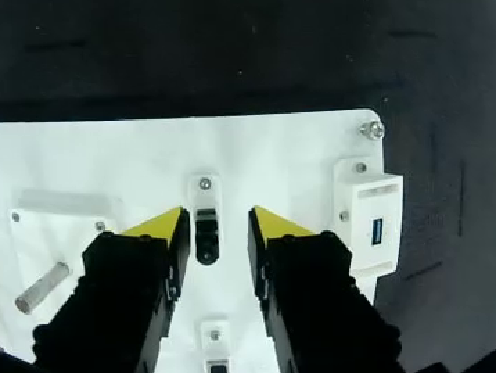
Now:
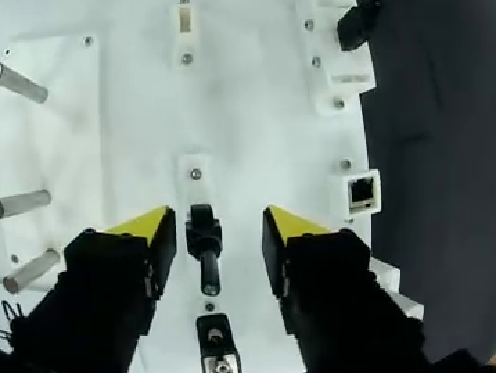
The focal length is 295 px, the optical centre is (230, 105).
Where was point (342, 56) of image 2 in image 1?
[373, 254]
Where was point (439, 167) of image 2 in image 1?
[444, 291]
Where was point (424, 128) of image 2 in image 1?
[439, 264]
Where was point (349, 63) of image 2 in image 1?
[378, 259]
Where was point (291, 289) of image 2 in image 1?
on the gripper
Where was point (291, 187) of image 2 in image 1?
hidden
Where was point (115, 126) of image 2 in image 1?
hidden
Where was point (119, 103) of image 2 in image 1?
hidden
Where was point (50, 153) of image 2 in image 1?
hidden
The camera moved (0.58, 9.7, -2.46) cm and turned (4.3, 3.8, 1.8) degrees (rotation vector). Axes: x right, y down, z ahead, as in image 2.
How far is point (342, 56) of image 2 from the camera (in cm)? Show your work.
Match in image 1: (373, 254)
Lens distortion: too large to triangulate
Estimated depth ≈ 13.2 cm
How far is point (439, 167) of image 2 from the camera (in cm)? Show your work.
Match in image 1: (444, 291)
Lens distortion: too large to triangulate
Estimated depth ≈ 16.0 cm
